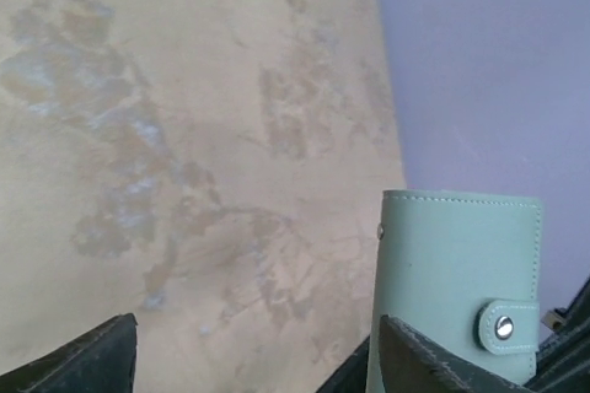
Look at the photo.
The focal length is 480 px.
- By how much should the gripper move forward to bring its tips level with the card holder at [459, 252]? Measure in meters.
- About 0.039 meters along the axis.
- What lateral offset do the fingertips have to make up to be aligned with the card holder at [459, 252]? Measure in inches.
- Something like 3.0 inches to the right.
